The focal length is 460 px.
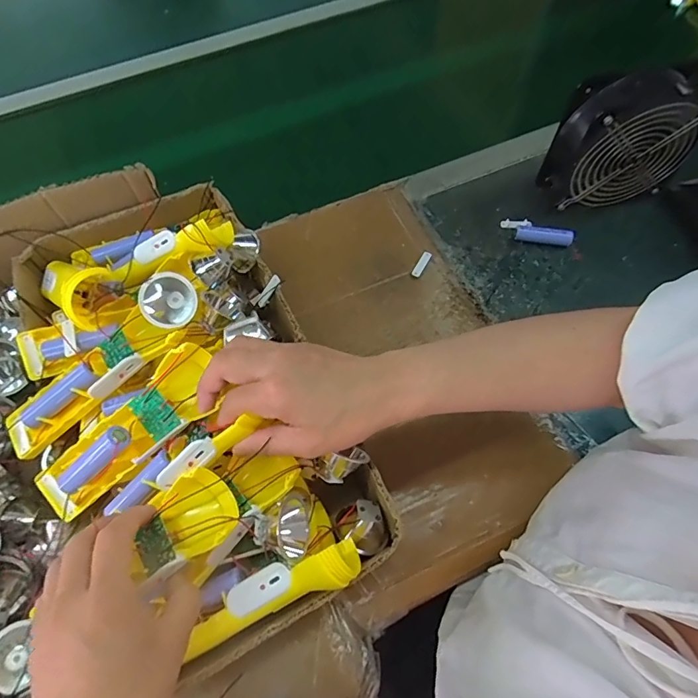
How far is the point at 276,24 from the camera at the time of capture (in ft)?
4.915

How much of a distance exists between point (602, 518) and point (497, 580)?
93 mm

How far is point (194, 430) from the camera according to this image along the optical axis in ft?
1.084

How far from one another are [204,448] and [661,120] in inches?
20.02

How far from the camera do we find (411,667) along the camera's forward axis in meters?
0.501

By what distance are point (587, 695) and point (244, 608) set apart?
202mm

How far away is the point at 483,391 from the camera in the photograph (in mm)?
310

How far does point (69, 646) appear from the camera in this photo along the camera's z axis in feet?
0.740

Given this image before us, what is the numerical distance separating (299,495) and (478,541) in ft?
0.575

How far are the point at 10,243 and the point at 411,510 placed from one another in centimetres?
45.8

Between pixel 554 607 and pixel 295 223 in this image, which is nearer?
pixel 554 607

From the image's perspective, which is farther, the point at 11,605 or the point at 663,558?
the point at 11,605

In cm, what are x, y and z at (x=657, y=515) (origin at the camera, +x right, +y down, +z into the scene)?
(16.5, 8.9, 24.7)

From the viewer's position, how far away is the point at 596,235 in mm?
532

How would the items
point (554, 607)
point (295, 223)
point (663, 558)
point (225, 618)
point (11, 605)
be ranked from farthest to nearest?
1. point (295, 223)
2. point (11, 605)
3. point (225, 618)
4. point (554, 607)
5. point (663, 558)

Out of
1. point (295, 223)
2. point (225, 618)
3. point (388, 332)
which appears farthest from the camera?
point (295, 223)

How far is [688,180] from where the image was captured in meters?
0.521

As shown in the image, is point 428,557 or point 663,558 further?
point 428,557

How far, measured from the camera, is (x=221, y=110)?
182.7 centimetres

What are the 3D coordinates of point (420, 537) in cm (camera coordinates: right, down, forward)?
(6.5, 17.0, 41.6)

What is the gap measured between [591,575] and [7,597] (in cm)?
41.2

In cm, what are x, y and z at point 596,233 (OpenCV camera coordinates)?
(28.6, -13.4, 53.2)

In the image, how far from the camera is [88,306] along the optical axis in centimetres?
39.6
